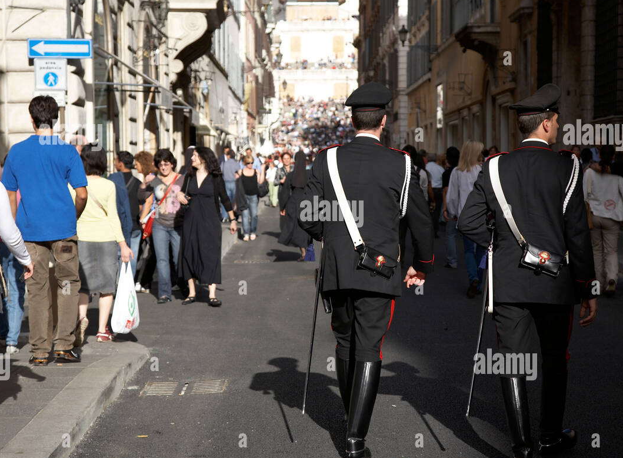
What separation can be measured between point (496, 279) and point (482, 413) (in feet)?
4.61

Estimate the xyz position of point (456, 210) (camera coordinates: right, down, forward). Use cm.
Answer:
(192, -25, 1265)

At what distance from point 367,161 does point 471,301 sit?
6.32 metres

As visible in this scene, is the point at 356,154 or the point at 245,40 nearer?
the point at 356,154

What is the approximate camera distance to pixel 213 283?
10.9 metres

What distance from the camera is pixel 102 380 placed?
21.1 feet

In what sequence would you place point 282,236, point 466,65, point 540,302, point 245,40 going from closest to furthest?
point 540,302, point 282,236, point 466,65, point 245,40

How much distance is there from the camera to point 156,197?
11.5m

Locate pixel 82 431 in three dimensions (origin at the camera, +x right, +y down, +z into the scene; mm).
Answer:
(-1302, 1152, 5466)

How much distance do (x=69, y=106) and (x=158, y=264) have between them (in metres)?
5.16

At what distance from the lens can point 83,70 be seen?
16.2 meters

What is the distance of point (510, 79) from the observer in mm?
26997

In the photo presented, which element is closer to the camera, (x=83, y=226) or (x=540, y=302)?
(x=540, y=302)

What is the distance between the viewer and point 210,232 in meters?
11.2

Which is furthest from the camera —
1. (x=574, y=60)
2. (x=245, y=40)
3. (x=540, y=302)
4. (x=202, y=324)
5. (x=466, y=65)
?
(x=245, y=40)

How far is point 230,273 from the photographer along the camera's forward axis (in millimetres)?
14609

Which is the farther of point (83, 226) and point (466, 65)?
point (466, 65)

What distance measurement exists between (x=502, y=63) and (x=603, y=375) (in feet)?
72.7

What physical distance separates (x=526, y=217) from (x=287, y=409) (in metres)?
2.16

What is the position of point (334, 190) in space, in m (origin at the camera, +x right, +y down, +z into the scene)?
(0.12, -0.20, 4.94)

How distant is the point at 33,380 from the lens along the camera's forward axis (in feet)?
21.4

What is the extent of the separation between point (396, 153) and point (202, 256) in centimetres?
630

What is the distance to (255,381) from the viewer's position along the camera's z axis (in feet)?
22.8
